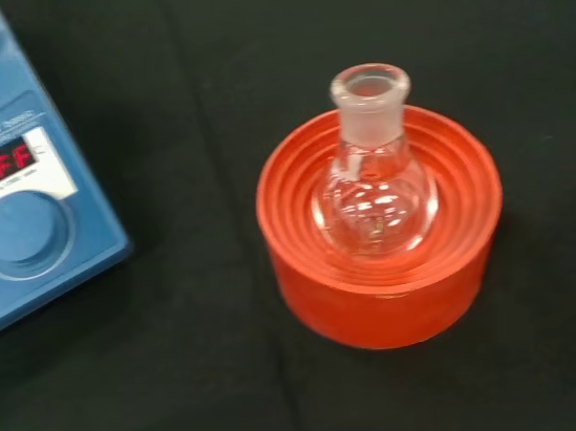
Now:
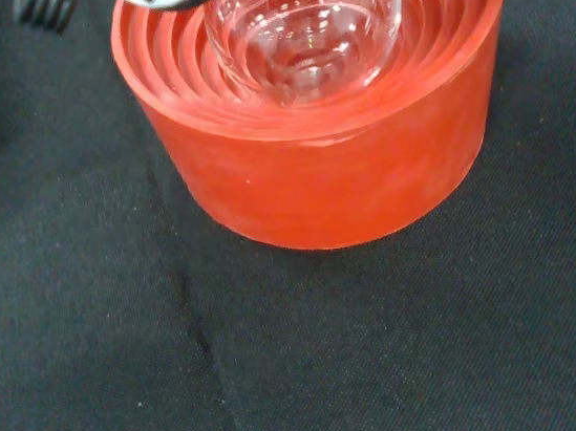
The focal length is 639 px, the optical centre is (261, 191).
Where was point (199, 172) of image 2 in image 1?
[303, 297]
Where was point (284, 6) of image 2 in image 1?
[364, 201]
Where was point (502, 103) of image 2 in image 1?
[495, 261]
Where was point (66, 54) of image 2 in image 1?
[195, 184]
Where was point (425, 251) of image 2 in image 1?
[439, 358]
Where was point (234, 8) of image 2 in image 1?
[335, 197]
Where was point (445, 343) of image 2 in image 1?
[448, 420]
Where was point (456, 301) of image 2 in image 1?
[457, 394]
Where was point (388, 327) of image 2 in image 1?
[413, 406]
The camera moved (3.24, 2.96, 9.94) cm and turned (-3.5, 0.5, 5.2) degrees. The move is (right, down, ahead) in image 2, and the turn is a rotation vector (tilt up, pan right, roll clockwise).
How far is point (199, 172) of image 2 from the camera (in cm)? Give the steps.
Match in image 1: (303, 297)
Lens distortion: small
With the camera's turn undone = (303, 297) rotated by (3.5, -0.5, -5.2) degrees = (305, 253)
Parallax in x = 305 - 199 = 106 px
Pixels from centre = 305 - 261 = 44 px
Depth = (focal length * move right - pixels from centre * move ahead) / parallax = (639 * 3.24 - 44 * 9.94) / 106 = (2070.36 - 437.36) / 106 = 1633 / 106 = 15.4 cm
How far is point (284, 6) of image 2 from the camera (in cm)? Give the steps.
Match in image 1: (364, 201)
Lens distortion: small
With the camera's turn undone = (364, 201) rotated by (3.5, -0.5, -5.2) degrees = (357, 153)
Parallax in y = 153 - 6 = 147 px
Pixels from centre = 153 - 191 = -38 px
Depth = (focal length * move down - pixels from centre * move ahead) / parallax = (639 * 2.96 - (-38) * 9.94) / 147 = (1891.44 - (-377.72)) / 147 = 2269.16 / 147 = 15.4 cm
